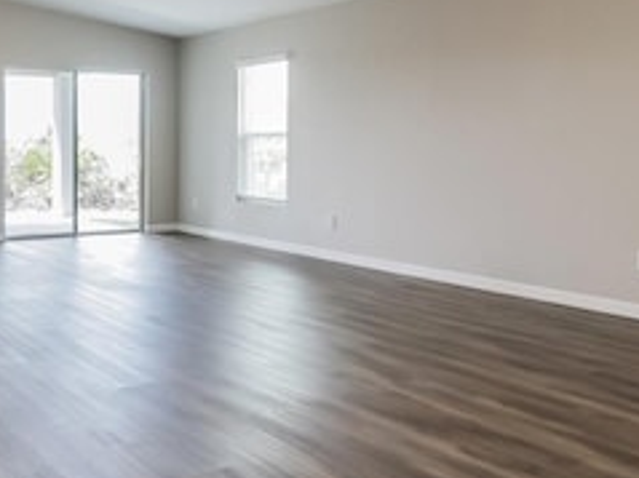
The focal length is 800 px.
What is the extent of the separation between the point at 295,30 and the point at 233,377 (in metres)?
4.83

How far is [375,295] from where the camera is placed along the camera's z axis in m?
6.05

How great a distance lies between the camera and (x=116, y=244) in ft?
27.9

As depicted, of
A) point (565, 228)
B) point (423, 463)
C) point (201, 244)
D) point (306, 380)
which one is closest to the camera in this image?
point (423, 463)

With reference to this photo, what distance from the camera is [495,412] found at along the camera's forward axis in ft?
11.8

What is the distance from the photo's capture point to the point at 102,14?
28.4 ft

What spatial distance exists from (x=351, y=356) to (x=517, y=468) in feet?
4.79

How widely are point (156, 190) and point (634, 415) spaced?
23.1 ft

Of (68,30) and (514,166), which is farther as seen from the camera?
(68,30)

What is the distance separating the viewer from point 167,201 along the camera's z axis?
9837 millimetres

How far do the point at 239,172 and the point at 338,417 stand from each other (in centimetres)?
571

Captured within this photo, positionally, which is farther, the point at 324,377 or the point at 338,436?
the point at 324,377

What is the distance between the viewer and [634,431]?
11.3 feet

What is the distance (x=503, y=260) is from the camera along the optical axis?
6.23 m

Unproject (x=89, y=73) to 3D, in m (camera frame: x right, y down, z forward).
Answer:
(-2.72, -1.95, 9.03)

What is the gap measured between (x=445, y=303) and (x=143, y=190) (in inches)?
194

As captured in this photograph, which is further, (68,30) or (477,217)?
(68,30)

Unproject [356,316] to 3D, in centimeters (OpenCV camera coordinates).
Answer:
(21, 48, 532)

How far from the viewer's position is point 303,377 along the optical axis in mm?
3949

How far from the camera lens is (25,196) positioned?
29.5ft

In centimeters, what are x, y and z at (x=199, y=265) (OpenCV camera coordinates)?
(-111, 23, 725)

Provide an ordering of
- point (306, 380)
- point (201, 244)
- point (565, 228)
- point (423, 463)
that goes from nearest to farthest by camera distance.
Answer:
point (423, 463), point (306, 380), point (565, 228), point (201, 244)

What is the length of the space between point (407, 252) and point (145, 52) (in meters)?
4.42
